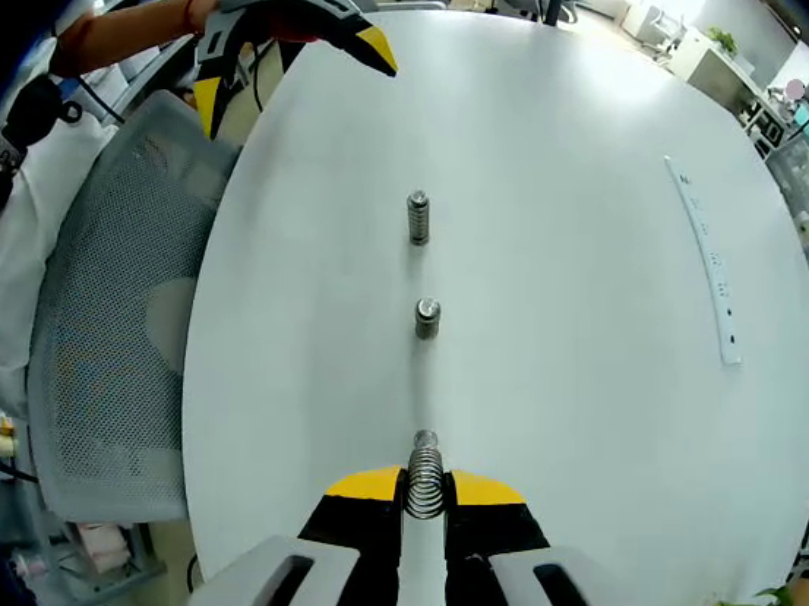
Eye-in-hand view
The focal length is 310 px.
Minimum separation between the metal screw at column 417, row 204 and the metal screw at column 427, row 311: 6.7 cm
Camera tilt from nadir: 18 degrees
